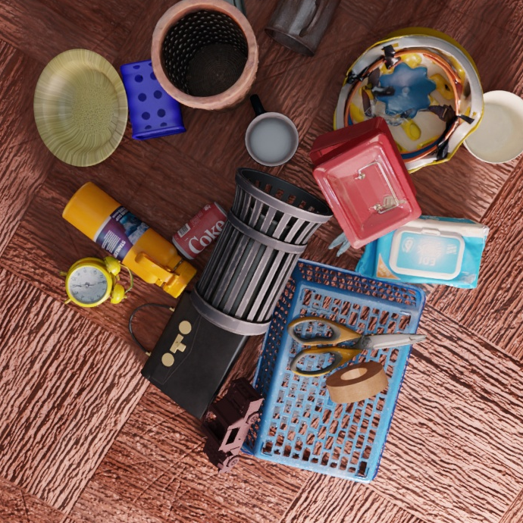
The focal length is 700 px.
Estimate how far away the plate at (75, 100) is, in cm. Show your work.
Edges: (80, 49), (80, 167)
Physical size parallel to the image plane ~ 19.3 cm
Apparent size = 167 - 49 = 118 px
Distance from the camera = focal length * physical size / apparent size = 700 * 19.3 / 118 = 114.5 cm
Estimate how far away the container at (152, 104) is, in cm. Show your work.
Edges: (144, 60), (159, 137)
Physical size parallel to the image plane ~ 12.7 cm
Apparent size = sqrt((159 - 144)**2 + (137 - 60)**2) = 78 px
Distance from the camera = focal length * physical size / apparent size = 700 * 12.7 / 78 = 114.0 cm
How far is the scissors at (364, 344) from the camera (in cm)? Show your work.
Edges: (295, 340), (425, 335)
Physical size parallel to the image plane ~ 20.9 cm
Apparent size = sqrt((425 - 295)**2 + (340 - 335)**2) = 130 px
Distance from the camera = focal length * physical size / apparent size = 700 * 20.9 / 130 = 112.5 cm
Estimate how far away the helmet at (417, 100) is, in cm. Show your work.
Edges: (355, 60), (475, 129)
Physical size parallel to the image plane ~ 21.9 cm
Apparent size = sqrt((475 - 355)**2 + (129 - 60)**2) = 138 px
Distance from the camera = focal length * physical size / apparent size = 700 * 21.9 / 138 = 111.1 cm
